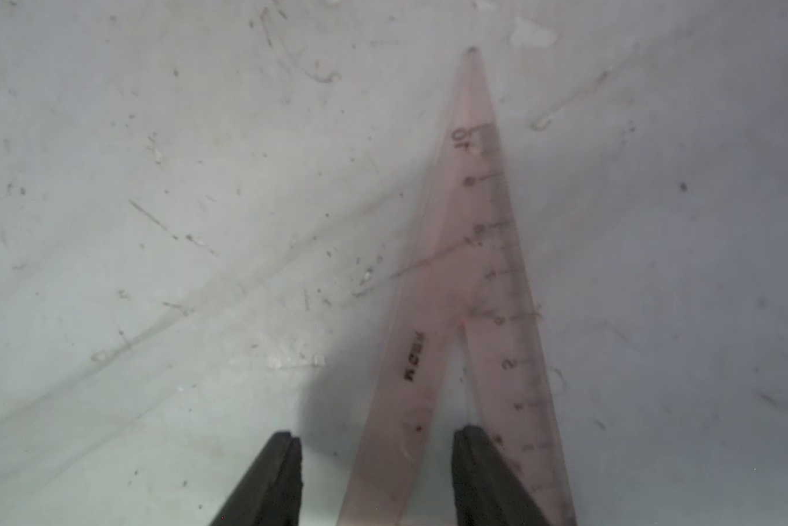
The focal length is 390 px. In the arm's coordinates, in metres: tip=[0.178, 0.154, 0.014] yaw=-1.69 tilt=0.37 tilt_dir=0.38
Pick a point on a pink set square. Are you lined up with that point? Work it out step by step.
Pink set square: pixel (479, 224)
Spot straight below the gripper: (378, 436)
Offset right in the picture ≈ 0.023 m
Offset up in the picture ≈ 0.052 m
Picture right, in the arm's axes = (cos(yaw), sin(yaw)) = (cos(-1.69), sin(-1.69)) = (-0.119, -0.993)
Picture up, in the arm's axes = (-sin(yaw), cos(yaw)) = (0.993, -0.119)
Move = offset right · picture right + offset up · picture up = 0.023 · (-0.119, -0.993) + 0.052 · (0.993, -0.119) = (0.049, -0.029) m
Goal = tip + move = (0.178, 0.154) + (0.049, -0.029) = (0.227, 0.125) m
Distance to move = √(0.049² + (-0.029)²) = 0.057 m
Lined up (within 0.02 m)? 0.057 ≥ 0.02, so no
